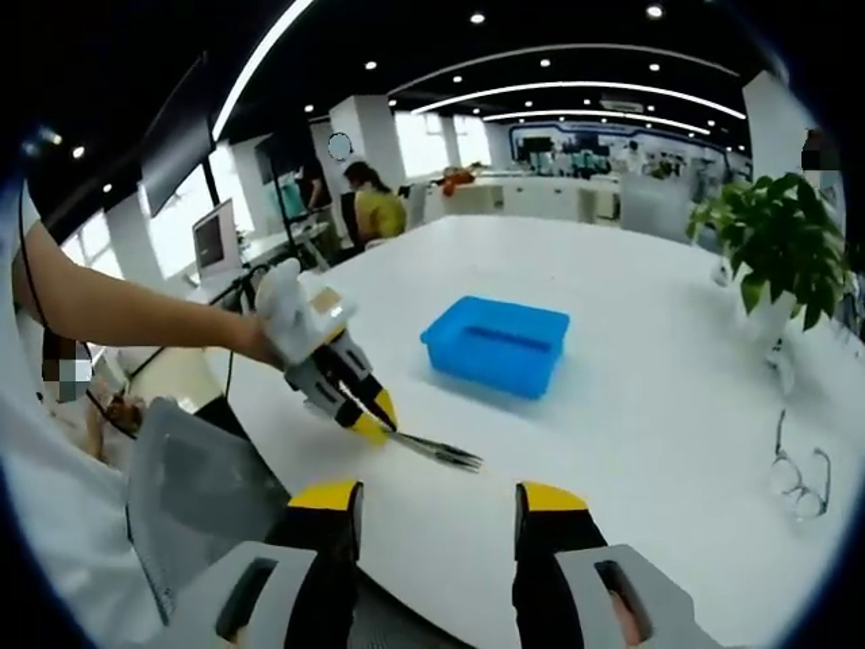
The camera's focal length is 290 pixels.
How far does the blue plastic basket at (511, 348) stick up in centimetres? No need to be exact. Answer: Its top is 5 cm up.
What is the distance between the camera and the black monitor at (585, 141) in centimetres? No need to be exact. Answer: 349 cm, roughly.
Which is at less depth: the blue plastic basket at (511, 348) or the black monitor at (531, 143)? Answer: That would be the blue plastic basket.
